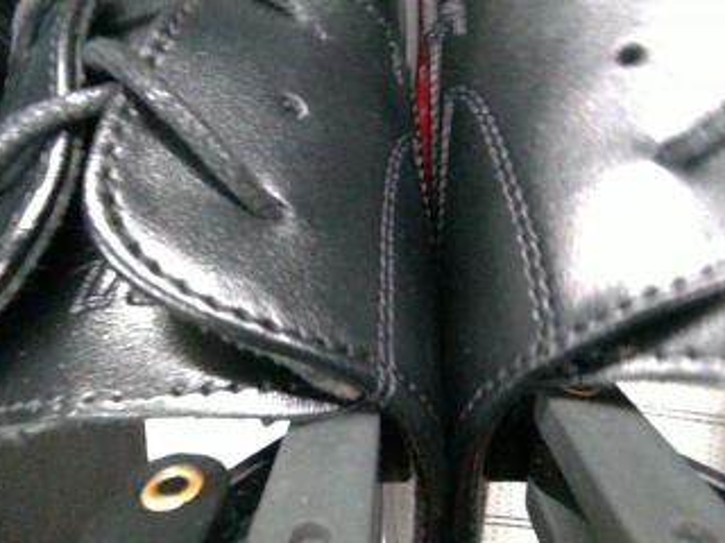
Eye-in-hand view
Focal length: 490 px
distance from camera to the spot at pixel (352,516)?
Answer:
Approx. 5.1 cm.
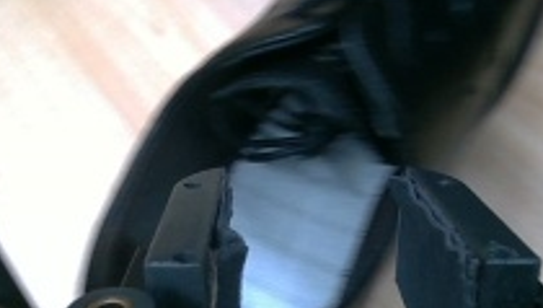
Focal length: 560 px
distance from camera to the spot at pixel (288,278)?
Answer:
Approx. 20.5 cm.
